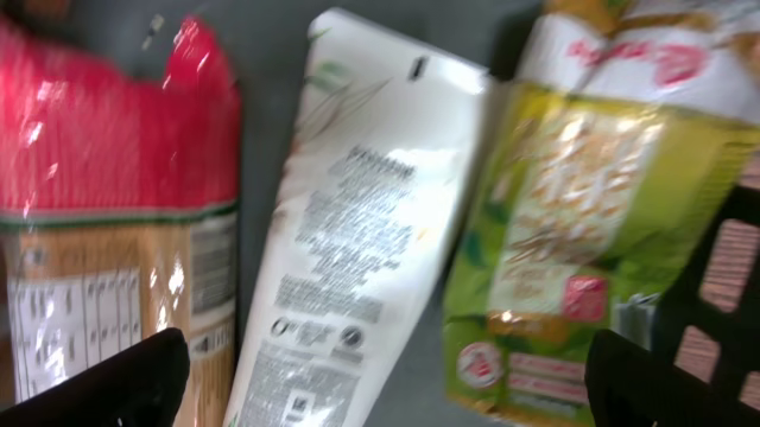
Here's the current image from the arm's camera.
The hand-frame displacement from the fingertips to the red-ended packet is 3.1 in left, 1.5 in up and 1.7 in forward.
